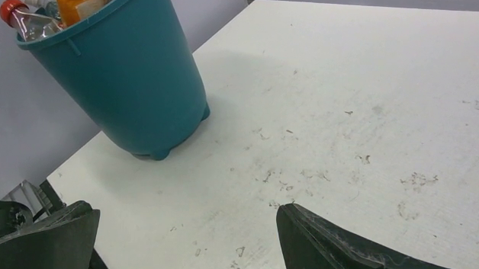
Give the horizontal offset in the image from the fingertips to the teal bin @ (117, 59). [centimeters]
9.8 cm to the left
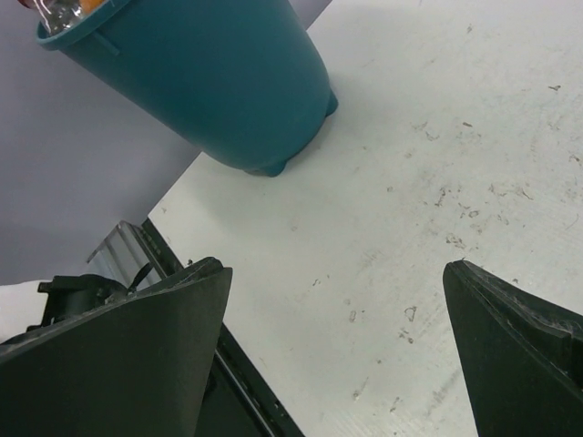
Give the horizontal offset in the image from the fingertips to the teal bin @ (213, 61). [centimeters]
11.5 cm to the left
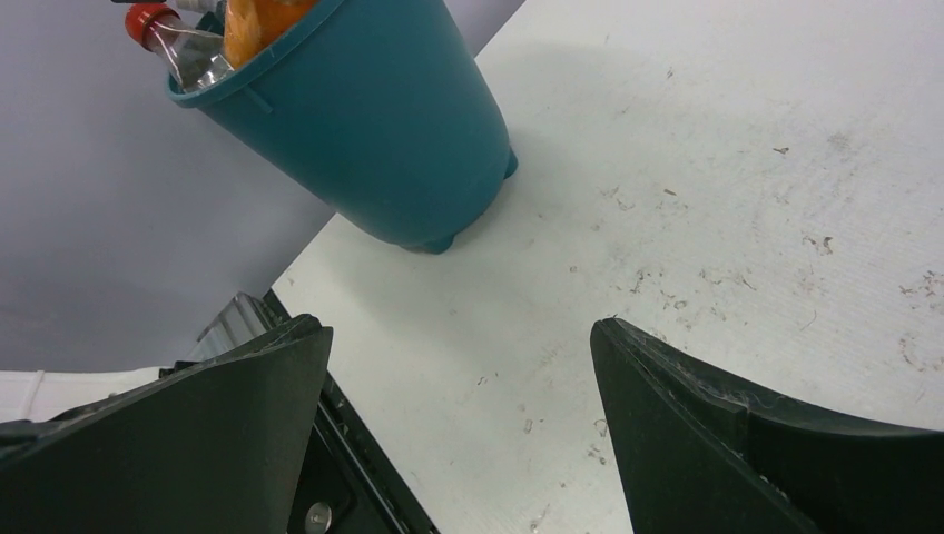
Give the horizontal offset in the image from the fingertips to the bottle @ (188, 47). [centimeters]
22.0 cm to the left
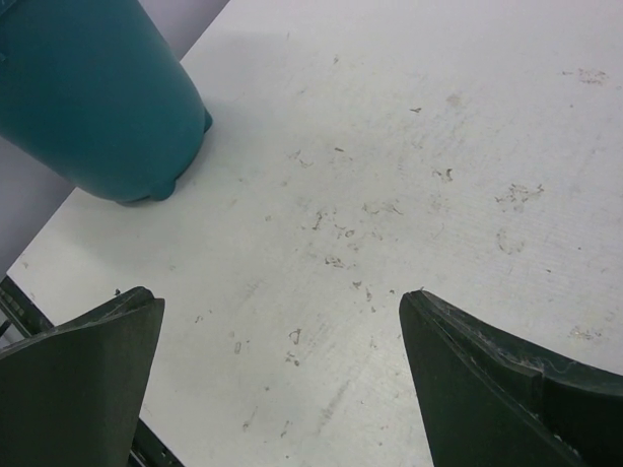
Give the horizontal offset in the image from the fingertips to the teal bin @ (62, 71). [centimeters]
18.9 cm to the left
